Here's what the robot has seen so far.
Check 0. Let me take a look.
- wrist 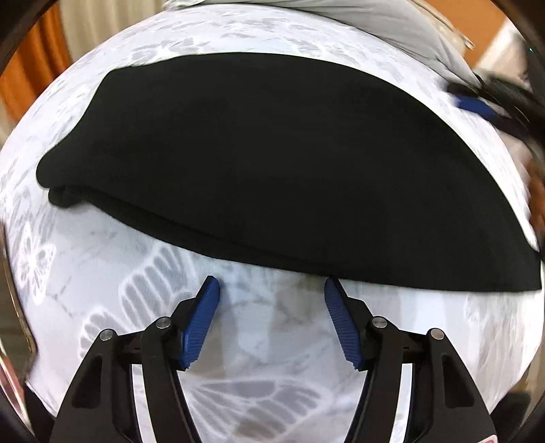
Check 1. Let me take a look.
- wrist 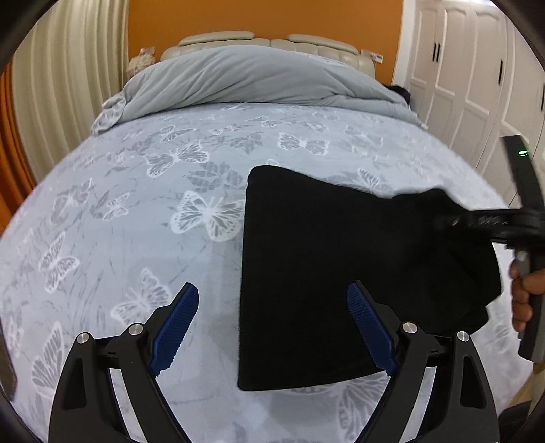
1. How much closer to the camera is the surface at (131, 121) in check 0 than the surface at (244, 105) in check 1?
62.7cm
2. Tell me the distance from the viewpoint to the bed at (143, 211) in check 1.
27.6cm
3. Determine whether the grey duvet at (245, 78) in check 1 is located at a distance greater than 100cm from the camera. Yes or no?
No
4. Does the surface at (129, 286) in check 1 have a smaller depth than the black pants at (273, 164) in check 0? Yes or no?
No
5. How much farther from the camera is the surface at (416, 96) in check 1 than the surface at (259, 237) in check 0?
136.2cm
